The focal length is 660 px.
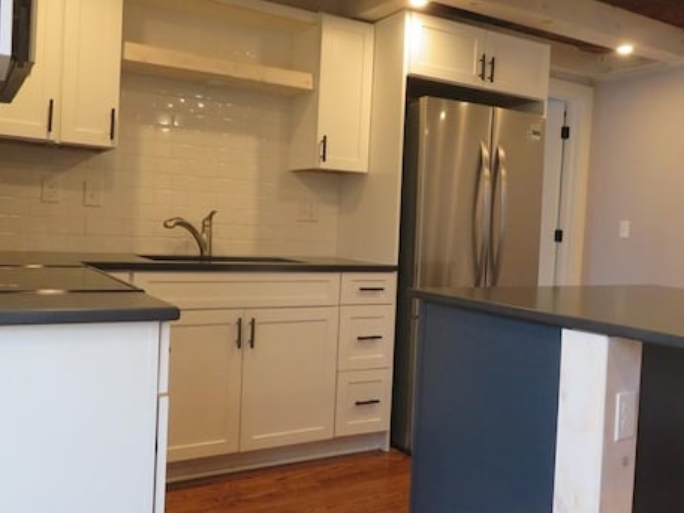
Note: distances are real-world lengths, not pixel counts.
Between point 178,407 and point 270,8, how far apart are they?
6.30ft

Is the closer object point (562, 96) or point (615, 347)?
point (615, 347)

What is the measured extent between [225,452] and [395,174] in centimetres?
152

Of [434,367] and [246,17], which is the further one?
[246,17]

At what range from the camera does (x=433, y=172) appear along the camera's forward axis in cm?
325

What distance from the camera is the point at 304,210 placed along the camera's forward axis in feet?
12.2

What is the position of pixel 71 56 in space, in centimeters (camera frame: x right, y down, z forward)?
(-112, -84, 285)

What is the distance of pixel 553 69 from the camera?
4.37 meters

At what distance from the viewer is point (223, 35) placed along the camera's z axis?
11.4 ft

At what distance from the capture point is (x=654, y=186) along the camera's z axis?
4.14m

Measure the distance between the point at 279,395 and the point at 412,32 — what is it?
6.12 ft

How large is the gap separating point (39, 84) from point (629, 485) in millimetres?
2612

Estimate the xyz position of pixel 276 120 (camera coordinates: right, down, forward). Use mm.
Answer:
(-352, -739, 3623)

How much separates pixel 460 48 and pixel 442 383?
79.3 inches

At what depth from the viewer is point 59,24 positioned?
2.80m

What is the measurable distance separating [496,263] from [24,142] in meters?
2.28

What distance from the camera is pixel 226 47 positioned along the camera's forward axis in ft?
11.4

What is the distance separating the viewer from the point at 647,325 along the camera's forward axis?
1.42 metres

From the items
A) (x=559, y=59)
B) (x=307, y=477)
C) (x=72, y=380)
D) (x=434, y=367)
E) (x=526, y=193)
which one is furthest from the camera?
(x=559, y=59)

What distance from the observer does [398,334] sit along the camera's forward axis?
3410 millimetres

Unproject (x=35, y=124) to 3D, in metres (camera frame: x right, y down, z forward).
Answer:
(-1.25, -0.54, 2.80)

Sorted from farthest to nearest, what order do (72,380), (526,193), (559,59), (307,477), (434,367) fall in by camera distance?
(559,59), (526,193), (307,477), (434,367), (72,380)
